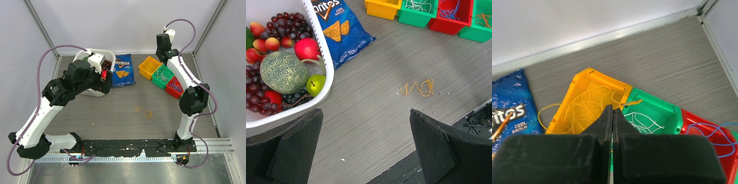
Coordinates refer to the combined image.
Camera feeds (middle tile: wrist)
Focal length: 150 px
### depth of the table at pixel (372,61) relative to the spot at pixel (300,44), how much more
3.5 in.

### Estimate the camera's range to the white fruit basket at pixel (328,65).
14.3 in.

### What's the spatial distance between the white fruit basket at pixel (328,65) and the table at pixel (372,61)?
8.1 in.

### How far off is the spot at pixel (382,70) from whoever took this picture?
20.8 in.

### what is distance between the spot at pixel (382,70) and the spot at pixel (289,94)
12.0 in.

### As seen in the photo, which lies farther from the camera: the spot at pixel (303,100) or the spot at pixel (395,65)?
The spot at pixel (395,65).

